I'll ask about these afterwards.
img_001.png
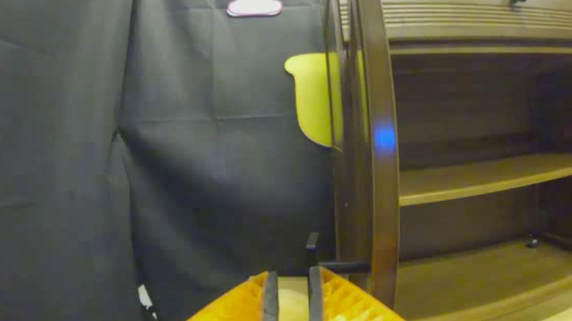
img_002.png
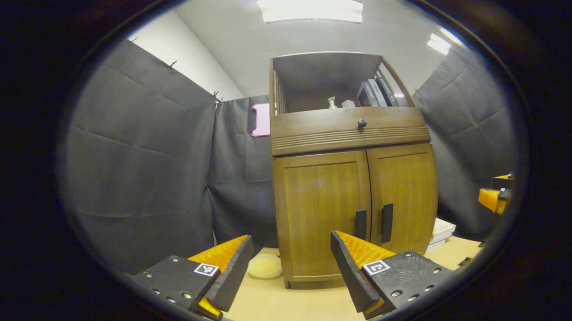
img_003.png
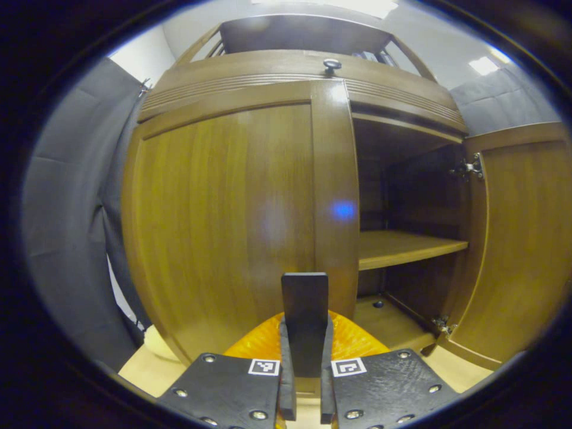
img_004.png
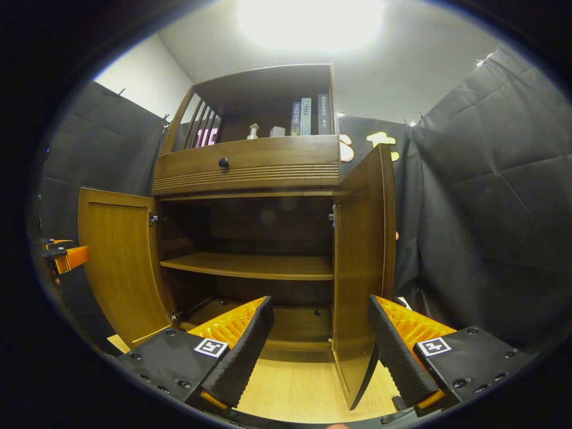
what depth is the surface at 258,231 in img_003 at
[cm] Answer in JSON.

{"result_cm": 10.2}

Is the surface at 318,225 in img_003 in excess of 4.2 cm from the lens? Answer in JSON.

{"result": true}

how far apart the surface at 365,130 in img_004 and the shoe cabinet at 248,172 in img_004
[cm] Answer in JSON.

{"result_cm": 116.3}

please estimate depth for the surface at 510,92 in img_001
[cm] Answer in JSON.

{"result_cm": 34.0}

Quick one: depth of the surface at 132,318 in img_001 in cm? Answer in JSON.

{"result_cm": 37.7}

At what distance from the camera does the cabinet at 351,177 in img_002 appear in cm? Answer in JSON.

{"result_cm": 38.7}

